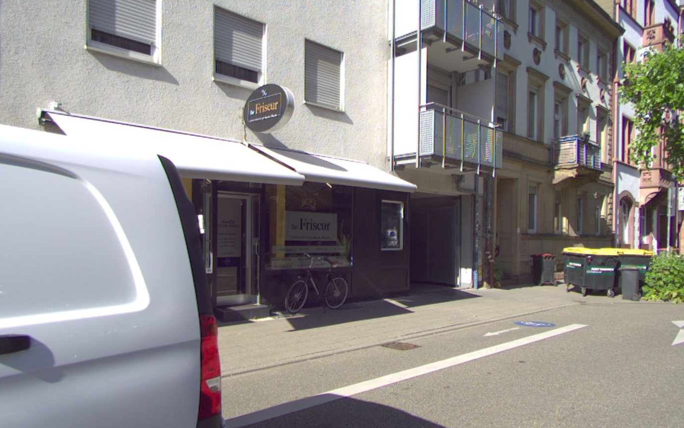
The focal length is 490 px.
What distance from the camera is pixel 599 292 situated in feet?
50.8

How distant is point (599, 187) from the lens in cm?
2299

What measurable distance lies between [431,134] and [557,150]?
978cm

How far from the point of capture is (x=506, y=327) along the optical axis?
30.7 ft

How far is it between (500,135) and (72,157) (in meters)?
13.4

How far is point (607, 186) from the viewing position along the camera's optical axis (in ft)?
78.1

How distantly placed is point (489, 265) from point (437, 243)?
1685 mm

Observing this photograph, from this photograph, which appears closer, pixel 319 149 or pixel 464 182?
pixel 319 149

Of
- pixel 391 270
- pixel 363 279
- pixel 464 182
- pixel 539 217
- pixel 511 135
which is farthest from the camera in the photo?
pixel 539 217

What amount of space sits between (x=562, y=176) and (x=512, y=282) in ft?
16.0

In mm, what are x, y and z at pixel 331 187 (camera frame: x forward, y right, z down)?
(11439, -239, -570)

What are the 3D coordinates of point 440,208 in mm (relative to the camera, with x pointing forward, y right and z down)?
(16190, 3111, -153)

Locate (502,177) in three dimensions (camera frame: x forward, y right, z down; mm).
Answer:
(17847, 5502, -1195)

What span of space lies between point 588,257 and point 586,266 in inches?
13.4

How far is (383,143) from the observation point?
40.3 ft

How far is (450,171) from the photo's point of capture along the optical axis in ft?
46.7

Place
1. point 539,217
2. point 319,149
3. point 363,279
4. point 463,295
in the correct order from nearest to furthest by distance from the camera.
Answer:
1. point 319,149
2. point 363,279
3. point 463,295
4. point 539,217

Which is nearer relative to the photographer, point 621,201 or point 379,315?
point 379,315

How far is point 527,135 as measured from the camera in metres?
17.9

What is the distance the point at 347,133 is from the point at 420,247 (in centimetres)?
654

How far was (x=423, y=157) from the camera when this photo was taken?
1189 cm

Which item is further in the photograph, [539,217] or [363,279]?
[539,217]

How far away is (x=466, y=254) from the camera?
611 inches
